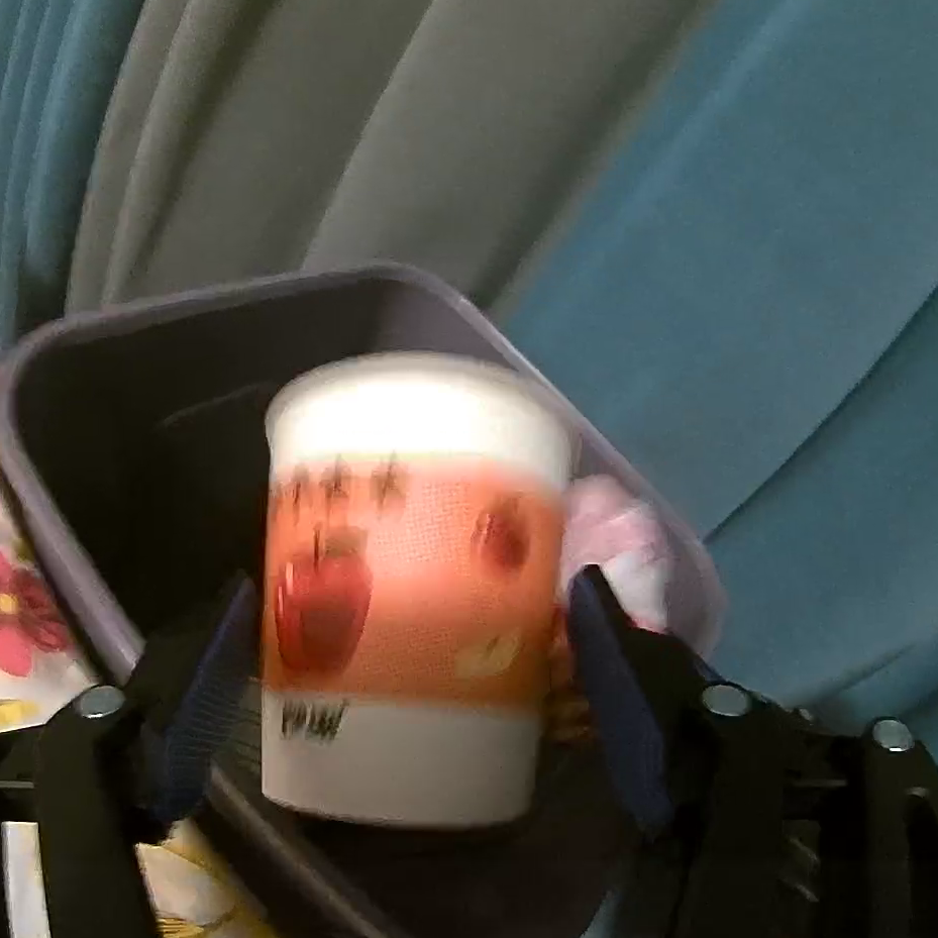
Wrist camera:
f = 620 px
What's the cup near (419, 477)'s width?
0.051 metres
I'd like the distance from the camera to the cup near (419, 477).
0.099 metres
